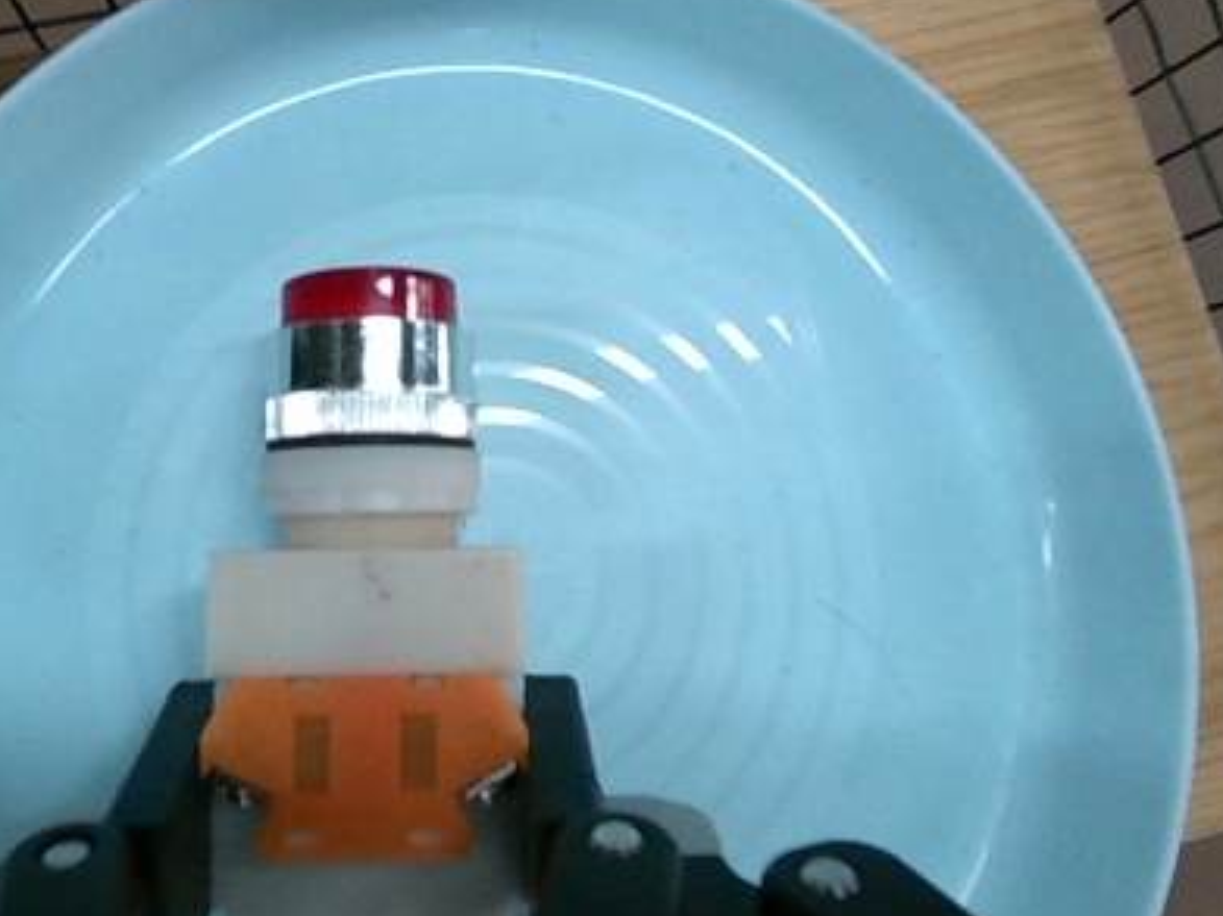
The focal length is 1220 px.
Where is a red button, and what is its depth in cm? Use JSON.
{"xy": [339, 292], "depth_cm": 15.6}
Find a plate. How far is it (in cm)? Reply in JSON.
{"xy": [827, 473], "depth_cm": 18.7}
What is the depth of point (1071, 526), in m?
0.181
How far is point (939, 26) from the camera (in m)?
0.219
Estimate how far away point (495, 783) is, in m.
0.140
